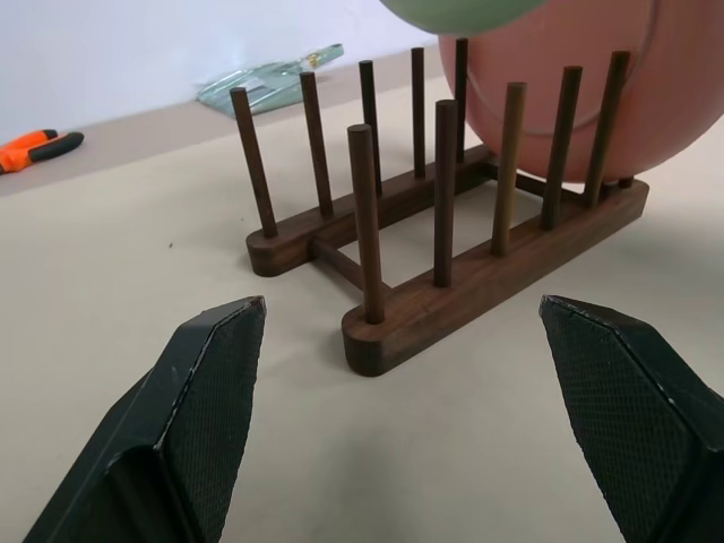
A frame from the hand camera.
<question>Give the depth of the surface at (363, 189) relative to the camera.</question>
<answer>Estimated at 0.148 m.</answer>
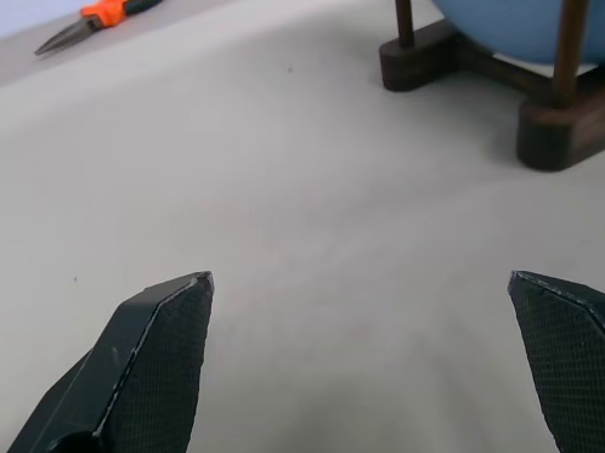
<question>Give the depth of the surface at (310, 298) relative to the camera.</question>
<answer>Estimated at 0.146 m.</answer>
